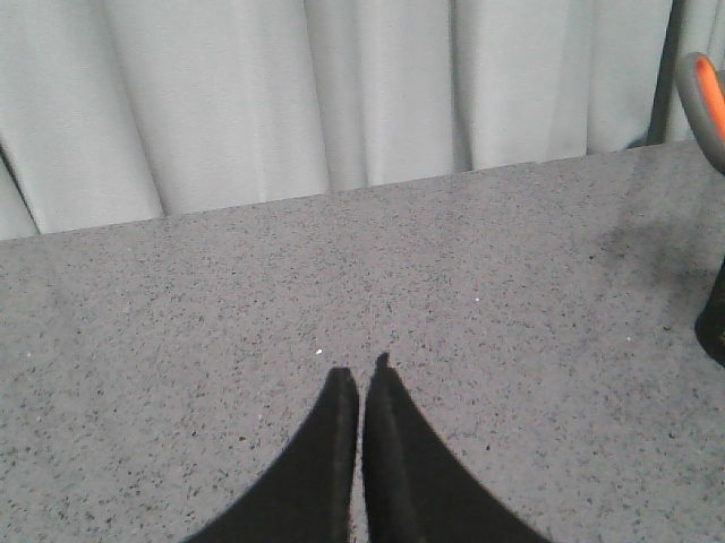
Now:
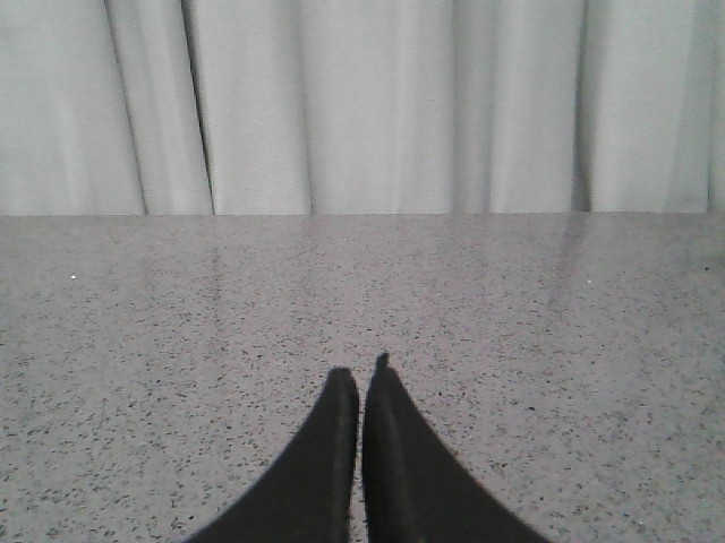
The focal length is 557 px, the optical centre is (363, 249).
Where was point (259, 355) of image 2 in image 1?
[108, 521]
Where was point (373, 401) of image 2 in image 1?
on the gripper
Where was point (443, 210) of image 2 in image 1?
[318, 190]
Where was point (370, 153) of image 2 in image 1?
[223, 138]
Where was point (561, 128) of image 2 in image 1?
[437, 86]
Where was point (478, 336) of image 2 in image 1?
hidden
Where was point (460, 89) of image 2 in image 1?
[319, 52]
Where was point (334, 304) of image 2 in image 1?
[198, 397]
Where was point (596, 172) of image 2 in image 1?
[477, 129]
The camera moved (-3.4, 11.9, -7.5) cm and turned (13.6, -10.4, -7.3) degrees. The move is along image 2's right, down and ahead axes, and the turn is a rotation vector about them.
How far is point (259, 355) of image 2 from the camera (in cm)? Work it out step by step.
In image 1: (108, 521)
Lens distortion: small
Corrected for the turn = (108, 521) rotated by (-13.6, 10.4, 7.3) degrees = (152, 646)
Disparity in y = 646 - 355 = 291 px
Pixels from centre = 646 - 249 = 397 px
Depth = (focal length * move down - pixels from centre * move ahead) / disparity = (557 * 11.9 - 397 * (-7.5)) / 291 = (6628.3 - (-2977.5)) / 291 = 9605.8 / 291 = 33.0 cm
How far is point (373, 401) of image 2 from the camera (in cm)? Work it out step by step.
In image 1: it moves with the camera, so can't triangulate
Depth by eye: about 9.7 cm
